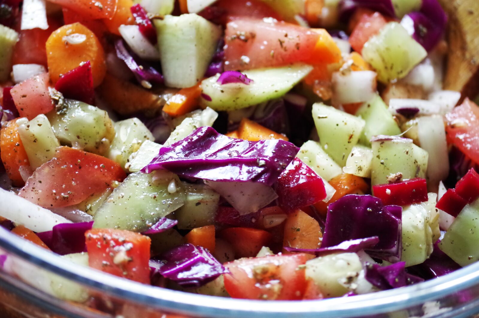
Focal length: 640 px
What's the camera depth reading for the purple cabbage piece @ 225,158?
16.4 cm
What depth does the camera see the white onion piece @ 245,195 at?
16.5 cm
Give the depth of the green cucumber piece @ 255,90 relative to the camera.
18.6 cm
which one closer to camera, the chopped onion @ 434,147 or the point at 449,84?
The chopped onion @ 434,147
